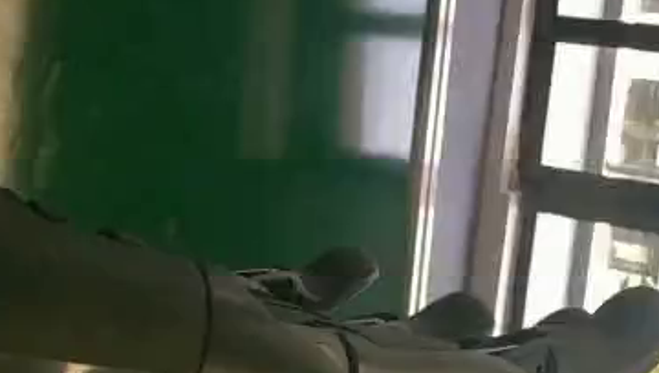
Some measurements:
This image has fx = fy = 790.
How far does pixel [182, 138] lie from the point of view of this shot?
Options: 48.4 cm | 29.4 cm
48.4 cm
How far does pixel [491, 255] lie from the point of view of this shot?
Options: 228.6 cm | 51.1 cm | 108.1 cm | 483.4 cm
228.6 cm
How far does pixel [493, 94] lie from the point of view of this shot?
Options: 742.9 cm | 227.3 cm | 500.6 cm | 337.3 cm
227.3 cm
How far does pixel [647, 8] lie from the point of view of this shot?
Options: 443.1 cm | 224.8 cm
224.8 cm
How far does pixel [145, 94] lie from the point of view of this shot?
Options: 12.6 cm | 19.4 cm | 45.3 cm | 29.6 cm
45.3 cm
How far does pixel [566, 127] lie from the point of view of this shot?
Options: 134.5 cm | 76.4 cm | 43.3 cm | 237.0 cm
237.0 cm
